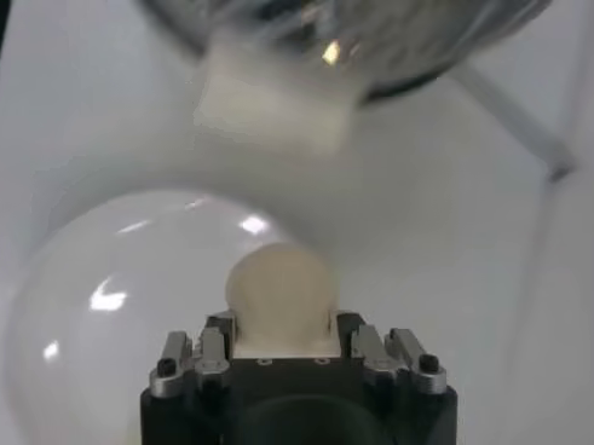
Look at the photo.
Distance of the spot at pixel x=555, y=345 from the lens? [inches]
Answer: 18.9 inches
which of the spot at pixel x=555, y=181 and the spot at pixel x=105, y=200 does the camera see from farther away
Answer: The spot at pixel x=555, y=181
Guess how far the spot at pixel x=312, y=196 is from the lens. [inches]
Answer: 16.5 inches
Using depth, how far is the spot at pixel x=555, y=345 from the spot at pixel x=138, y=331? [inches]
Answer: 18.3 inches
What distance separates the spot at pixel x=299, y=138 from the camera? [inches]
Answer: 8.8 inches
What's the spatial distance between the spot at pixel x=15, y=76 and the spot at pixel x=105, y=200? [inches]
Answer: 5.6 inches
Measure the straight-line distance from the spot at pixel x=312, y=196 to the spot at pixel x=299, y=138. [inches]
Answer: 7.7 inches
